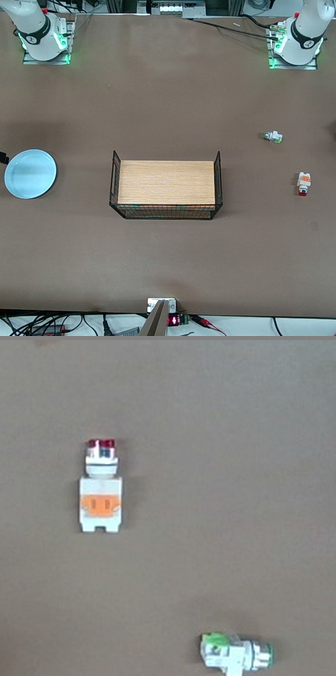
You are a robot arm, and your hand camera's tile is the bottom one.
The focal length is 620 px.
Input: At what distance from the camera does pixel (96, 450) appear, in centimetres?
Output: 54.6 cm.
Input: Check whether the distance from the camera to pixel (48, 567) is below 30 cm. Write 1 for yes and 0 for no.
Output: 0
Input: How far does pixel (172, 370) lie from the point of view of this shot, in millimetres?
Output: 562 mm.
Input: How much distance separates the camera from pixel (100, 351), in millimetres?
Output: 554 mm.
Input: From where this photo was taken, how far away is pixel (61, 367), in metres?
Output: 0.552 m.
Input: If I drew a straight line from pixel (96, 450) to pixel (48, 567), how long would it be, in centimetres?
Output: 12.3 cm.
